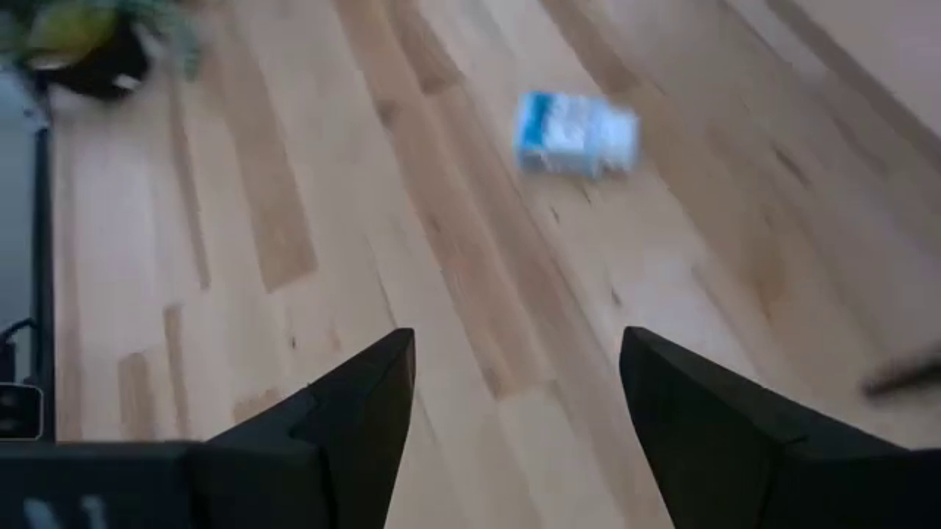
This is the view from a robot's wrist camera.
the fallen bottle real-world length: 0.084 metres.
depth reading for the fallen bottle: 0.331 metres.
the fallen bottle est. width: 0.053 metres.
